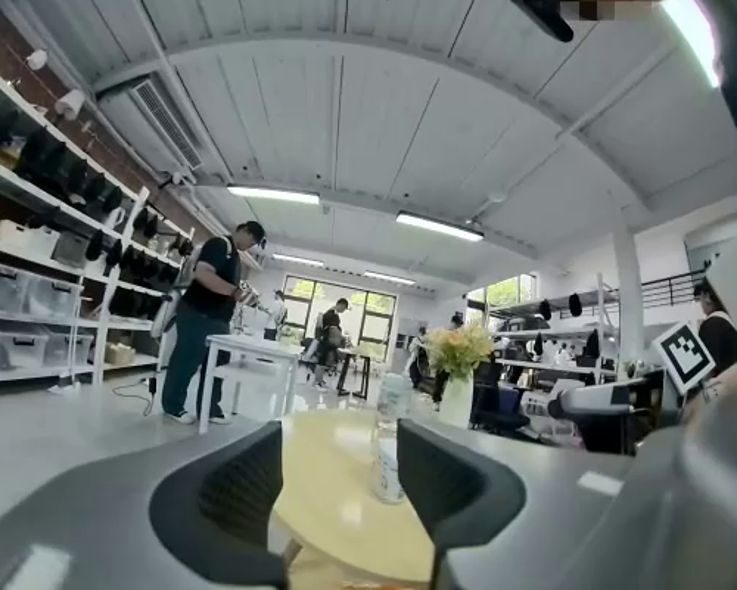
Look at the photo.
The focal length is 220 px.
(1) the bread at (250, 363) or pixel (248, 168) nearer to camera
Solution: No bread in view, so I can't say.
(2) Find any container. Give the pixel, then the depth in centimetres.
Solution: (388, 468), 25cm
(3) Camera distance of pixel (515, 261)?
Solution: 396cm
